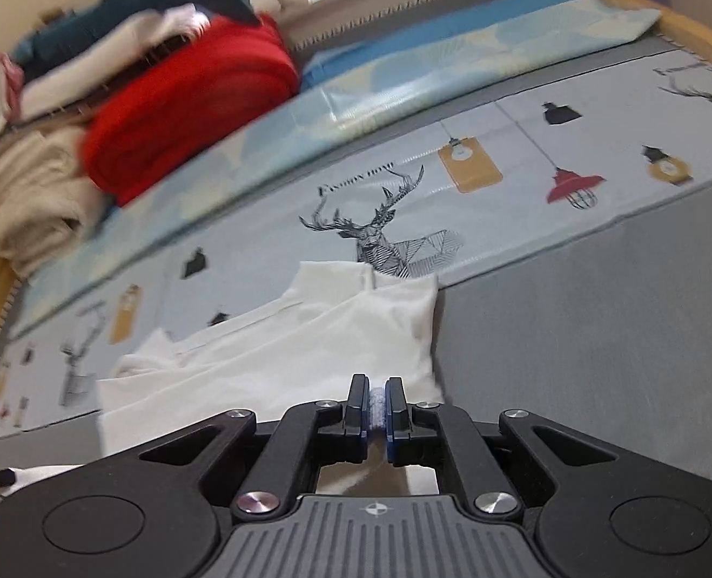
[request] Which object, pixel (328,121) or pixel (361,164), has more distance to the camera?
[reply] pixel (328,121)
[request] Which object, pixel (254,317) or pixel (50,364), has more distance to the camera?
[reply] pixel (50,364)
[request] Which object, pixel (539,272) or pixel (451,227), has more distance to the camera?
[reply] pixel (451,227)
